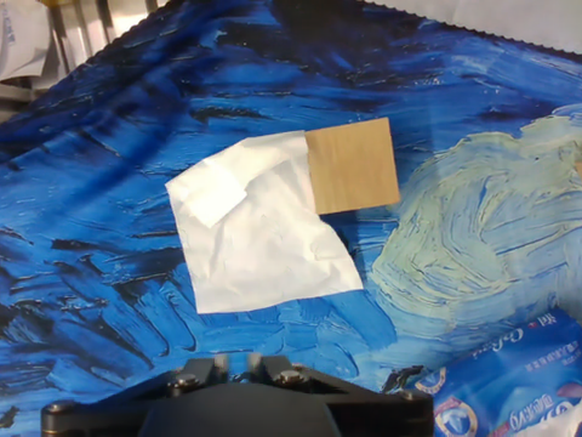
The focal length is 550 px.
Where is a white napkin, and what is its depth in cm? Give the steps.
Pixel: (266, 255)
Opposite edges: (240, 142), (281, 303)
Size in the image = √((281 − 240)² + (303 − 142)²) = 166 px
True size ≈ 13.5 cm
Depth = focal length × true size / size in the image = 550 × 13.5 / 166 = 44.7 cm
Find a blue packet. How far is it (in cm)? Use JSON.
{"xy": [517, 382], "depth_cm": 40.3}
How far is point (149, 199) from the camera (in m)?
0.453
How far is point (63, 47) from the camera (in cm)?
44.2
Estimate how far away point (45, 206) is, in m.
0.462
